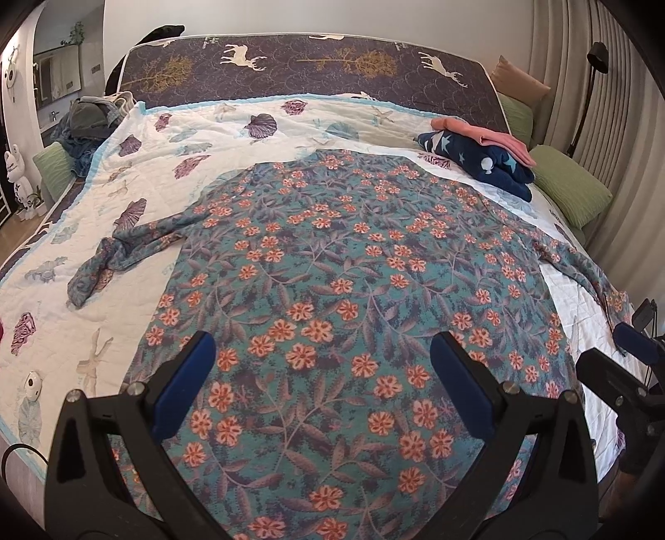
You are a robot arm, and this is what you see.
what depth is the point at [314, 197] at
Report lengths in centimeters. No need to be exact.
About 33 centimeters.
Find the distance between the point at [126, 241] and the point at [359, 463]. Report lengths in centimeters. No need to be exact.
roughly 44 centimeters
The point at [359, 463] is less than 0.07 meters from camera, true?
no
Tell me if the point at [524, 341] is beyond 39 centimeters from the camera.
no
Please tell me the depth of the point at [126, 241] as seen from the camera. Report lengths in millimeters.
336 millimeters.
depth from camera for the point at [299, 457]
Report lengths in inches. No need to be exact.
It's 5 inches away.
